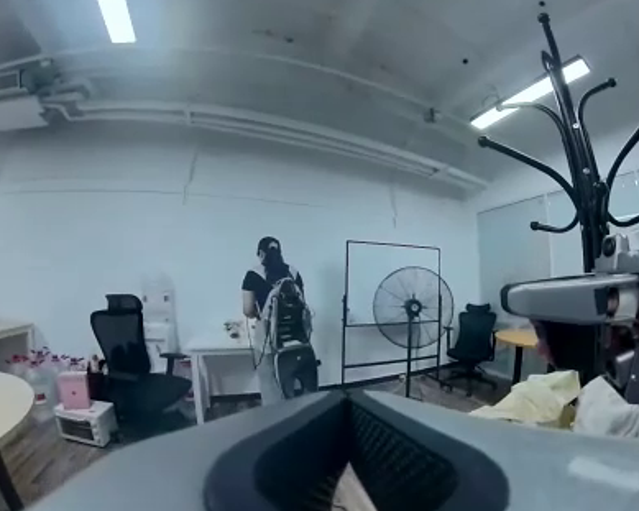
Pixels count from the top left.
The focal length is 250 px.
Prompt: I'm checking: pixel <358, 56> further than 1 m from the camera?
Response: yep

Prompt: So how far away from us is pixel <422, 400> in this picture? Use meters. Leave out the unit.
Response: 2.19

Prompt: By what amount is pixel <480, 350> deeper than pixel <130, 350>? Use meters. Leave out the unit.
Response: 0.84

